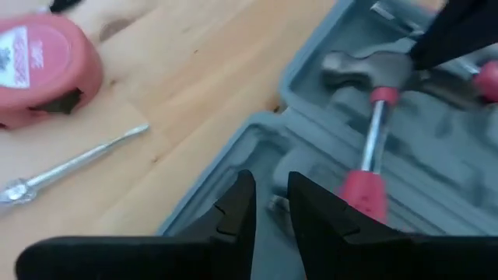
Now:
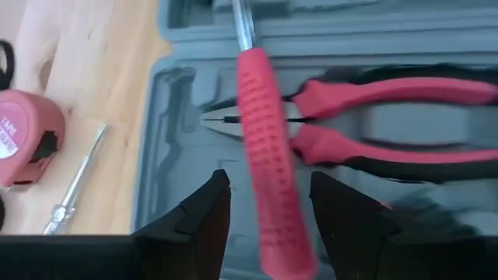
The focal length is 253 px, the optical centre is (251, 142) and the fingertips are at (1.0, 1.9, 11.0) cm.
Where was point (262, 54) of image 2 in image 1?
[382, 188]
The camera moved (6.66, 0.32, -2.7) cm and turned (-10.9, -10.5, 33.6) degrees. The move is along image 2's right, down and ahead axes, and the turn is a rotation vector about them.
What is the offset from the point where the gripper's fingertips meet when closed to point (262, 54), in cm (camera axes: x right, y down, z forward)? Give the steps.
Same point in image 1: (382, 188)
Lens distortion: small
With the camera's turn undone = (382, 188) rotated by (10.9, 10.5, -33.6) degrees = (437, 39)
Parallax in x = 437 - 262 = 175 px
Pixels from centre = 437 - 251 = 186 px
Depth = (focal length * move right - pixels from centre * move ahead) / parallax = (253 * 6.66 - 186 * (-2.7)) / 175 = (1684.98 - (-502.2)) / 175 = 2187.18 / 175 = 12.5 cm
Right of the camera = (x - centre x) * depth / focal length = (262 - 251) * 12.5 / 253 = 0.5 cm
Down from the camera = (y - centre y) * depth / focal length = (54 - 142) * 12.5 / 253 = -4.3 cm
Offset = (right, down, depth) - fingertips = (0.5, -4.3, 12.5) - (1.0, 1.9, 11.0) = (-0.5, -6.2, 1.5) cm
Would closing now pinch that exact spot? no
